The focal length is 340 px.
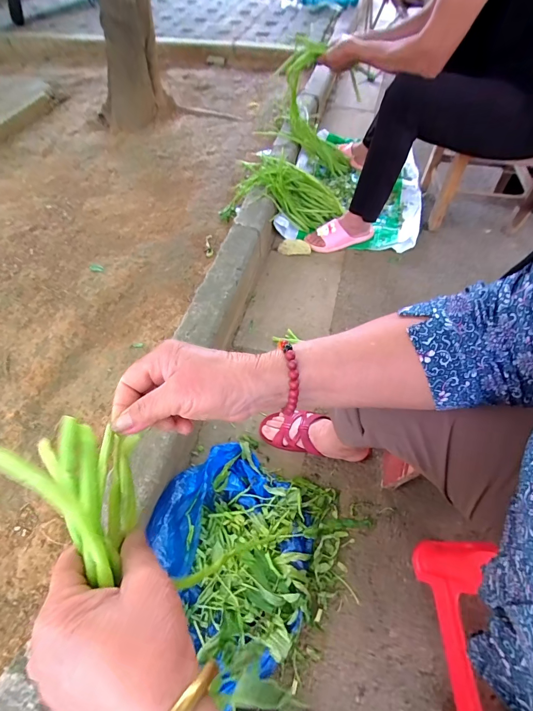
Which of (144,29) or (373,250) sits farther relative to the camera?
(144,29)

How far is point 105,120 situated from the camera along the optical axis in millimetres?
1506

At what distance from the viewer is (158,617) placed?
18.5 centimetres

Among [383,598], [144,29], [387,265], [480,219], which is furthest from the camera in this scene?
[144,29]

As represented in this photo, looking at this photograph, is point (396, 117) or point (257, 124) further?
point (257, 124)

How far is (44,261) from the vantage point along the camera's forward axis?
3.481 feet

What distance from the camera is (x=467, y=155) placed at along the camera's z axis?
0.915m

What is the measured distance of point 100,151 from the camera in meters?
1.406

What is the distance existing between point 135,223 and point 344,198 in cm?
75.1

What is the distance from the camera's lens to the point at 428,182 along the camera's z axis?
1.217m

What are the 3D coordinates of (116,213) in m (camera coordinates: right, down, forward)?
(-0.537, -0.507, 1.200)

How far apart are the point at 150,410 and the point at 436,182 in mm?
1373

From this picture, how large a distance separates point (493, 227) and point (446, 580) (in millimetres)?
1111

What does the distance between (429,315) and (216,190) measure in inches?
47.01

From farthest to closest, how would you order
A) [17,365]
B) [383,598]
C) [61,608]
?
1. [17,365]
2. [383,598]
3. [61,608]

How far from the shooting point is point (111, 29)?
1.266 meters

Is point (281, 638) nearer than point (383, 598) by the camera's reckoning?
Yes

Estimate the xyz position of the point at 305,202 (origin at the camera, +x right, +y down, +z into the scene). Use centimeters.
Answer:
(13.2, -51.5, 113.1)

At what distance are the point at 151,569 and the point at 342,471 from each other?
58.0cm

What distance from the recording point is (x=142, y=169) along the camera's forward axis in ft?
4.368

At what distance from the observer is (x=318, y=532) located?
656 mm

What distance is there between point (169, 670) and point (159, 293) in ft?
3.007

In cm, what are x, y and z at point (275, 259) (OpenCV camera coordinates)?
(2.9, -30.9, 108.1)
